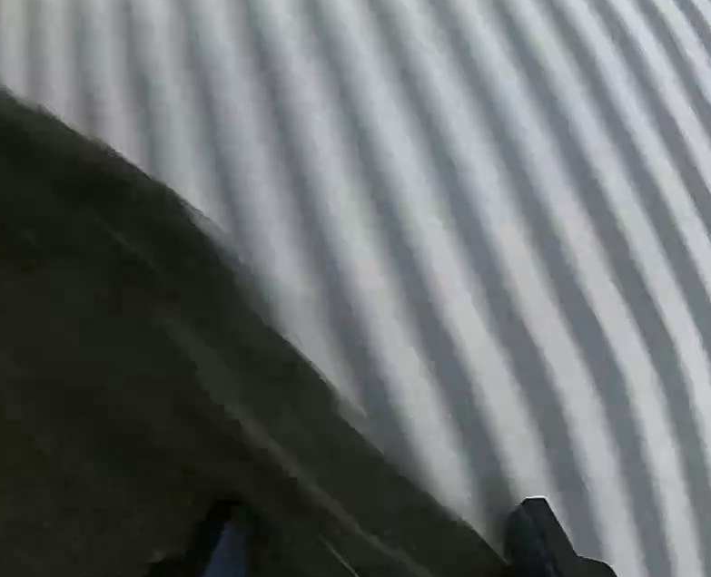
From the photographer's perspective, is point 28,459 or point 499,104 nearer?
point 28,459

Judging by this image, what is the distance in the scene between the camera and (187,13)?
141mm

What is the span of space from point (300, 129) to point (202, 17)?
0.05 metres

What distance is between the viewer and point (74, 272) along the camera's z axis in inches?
4.87

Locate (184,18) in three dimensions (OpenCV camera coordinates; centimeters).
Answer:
(-4.8, -7.8, 14.1)

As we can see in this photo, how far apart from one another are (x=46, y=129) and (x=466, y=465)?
0.14 meters

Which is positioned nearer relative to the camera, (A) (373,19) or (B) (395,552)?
(B) (395,552)

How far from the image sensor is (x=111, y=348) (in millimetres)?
120

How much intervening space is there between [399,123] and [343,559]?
4.01 inches

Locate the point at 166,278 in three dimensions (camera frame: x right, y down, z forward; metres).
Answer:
(-0.044, -0.003, 0.125)

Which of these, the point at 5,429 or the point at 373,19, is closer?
the point at 5,429

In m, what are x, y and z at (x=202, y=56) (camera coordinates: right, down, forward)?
(-0.041, -0.063, 0.138)

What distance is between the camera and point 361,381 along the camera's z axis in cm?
12.0

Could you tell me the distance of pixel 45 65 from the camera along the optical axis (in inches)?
5.52

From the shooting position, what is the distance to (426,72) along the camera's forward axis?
0.444 ft

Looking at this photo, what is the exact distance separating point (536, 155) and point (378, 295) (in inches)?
2.07

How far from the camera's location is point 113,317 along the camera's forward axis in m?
0.12

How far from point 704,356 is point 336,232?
0.10m

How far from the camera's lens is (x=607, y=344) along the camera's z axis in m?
0.12

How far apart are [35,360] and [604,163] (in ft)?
0.48

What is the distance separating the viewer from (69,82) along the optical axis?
0.454ft
